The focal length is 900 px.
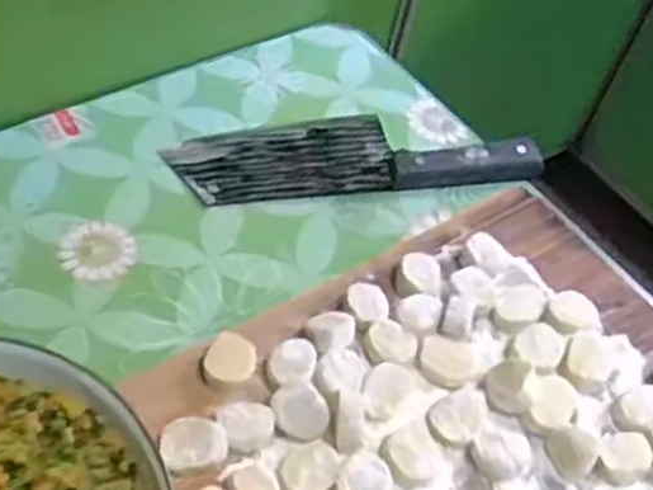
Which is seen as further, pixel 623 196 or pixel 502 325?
pixel 623 196

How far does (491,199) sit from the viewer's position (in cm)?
65.7

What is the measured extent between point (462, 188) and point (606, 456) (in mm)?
241

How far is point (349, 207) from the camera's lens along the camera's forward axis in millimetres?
650

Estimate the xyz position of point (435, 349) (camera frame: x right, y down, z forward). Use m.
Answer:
(0.066, 0.063, 0.546)

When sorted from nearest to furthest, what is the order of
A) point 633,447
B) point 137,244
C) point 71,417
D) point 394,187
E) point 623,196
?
point 71,417, point 633,447, point 137,244, point 394,187, point 623,196

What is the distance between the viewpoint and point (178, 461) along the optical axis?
18.82 inches

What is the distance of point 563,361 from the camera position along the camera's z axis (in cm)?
55.4

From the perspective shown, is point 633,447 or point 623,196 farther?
point 623,196

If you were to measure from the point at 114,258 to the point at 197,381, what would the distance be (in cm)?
11.6

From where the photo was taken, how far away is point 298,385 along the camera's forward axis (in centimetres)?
50.3

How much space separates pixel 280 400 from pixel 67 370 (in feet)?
0.412

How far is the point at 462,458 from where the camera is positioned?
1.672ft

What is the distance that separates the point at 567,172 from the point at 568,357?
34.15 inches

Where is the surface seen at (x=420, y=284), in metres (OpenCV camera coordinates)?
(0.060, 0.026, 0.580)

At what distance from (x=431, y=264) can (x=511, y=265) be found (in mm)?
56

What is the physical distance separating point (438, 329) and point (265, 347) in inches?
4.17

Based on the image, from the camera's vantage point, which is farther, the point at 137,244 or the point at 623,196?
the point at 623,196

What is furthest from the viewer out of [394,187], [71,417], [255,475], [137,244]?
[394,187]

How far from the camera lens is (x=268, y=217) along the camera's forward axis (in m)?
0.625

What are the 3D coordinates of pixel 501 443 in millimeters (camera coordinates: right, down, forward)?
(99, 112, 511)

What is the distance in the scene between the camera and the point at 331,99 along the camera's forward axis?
2.373ft

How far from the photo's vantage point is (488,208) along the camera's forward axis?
0.649 meters
